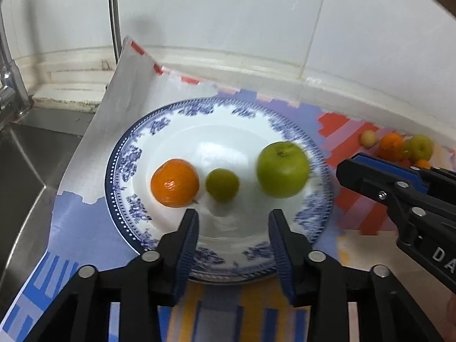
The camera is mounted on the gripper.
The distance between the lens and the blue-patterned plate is 0.247 meters.
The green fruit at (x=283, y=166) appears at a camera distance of 0.173 meters.
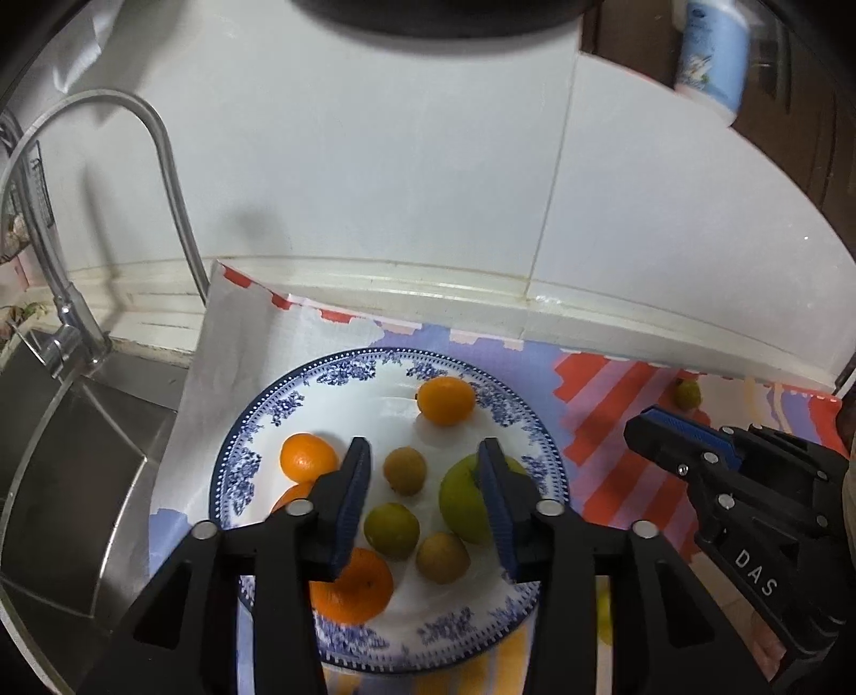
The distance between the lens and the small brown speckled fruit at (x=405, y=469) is 0.176 meters.
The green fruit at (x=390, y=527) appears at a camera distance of 0.148 meters.
